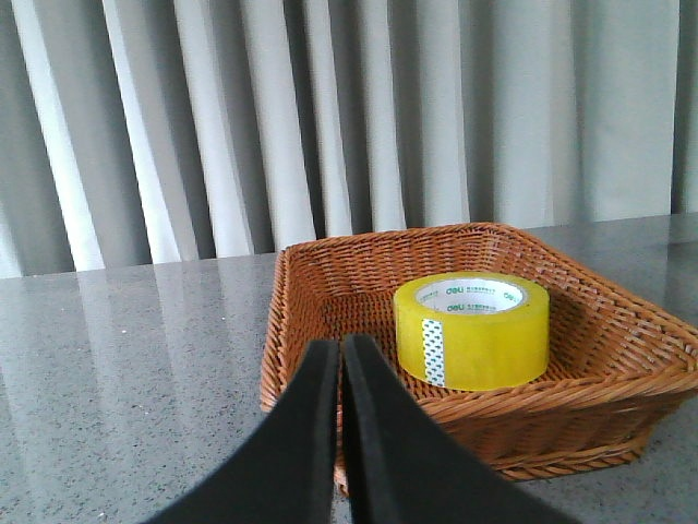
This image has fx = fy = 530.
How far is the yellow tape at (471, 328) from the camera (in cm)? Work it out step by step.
Physical size ≈ 10.2 cm
Opposite edges: (397, 331), (548, 331)
Size in the image = 548 - 397 = 151 px
Depth = focal length × physical size / size in the image = 530 × 10.2 / 151 = 35.8 cm
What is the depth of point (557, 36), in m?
0.712
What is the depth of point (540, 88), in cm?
73.0
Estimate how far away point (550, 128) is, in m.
0.745
